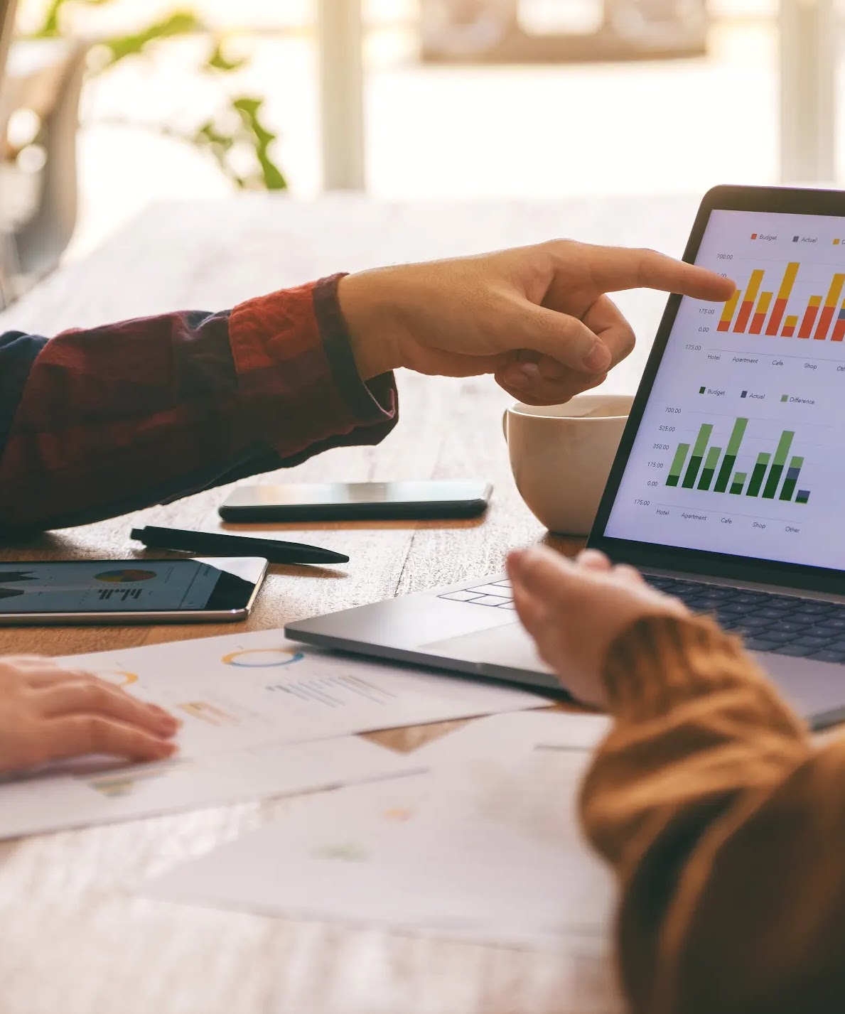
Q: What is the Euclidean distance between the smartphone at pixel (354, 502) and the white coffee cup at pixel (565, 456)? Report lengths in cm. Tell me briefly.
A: My estimate is 14.3cm.
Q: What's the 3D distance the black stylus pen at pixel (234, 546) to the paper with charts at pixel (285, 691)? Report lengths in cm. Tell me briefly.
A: About 22.4cm apart.
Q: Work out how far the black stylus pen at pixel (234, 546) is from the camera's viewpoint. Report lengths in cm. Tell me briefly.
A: About 107.7cm.
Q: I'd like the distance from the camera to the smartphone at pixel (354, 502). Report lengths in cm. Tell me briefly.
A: Estimated at 116.0cm.
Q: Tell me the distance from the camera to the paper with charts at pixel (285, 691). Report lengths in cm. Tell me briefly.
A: The paper with charts at pixel (285, 691) sits about 86.4cm away.
